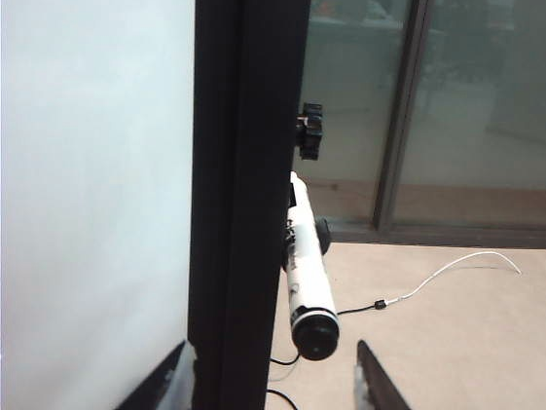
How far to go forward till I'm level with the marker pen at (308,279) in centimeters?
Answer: ~5.0 cm
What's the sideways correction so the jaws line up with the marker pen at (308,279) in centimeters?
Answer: Right: 0.5 cm
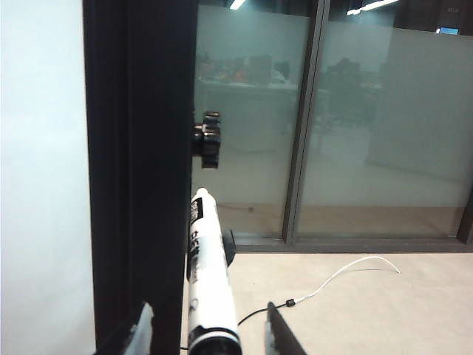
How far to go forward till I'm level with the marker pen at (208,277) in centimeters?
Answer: ~1.9 cm
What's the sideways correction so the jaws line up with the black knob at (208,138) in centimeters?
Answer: Left: 0.4 cm
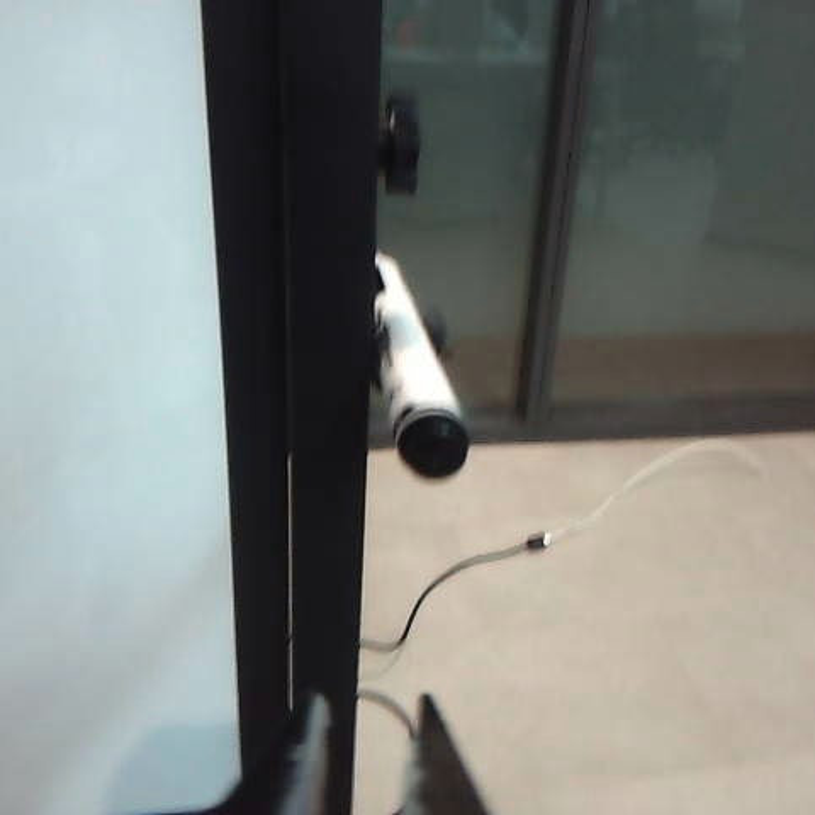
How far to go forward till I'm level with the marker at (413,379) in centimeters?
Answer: ~8.6 cm
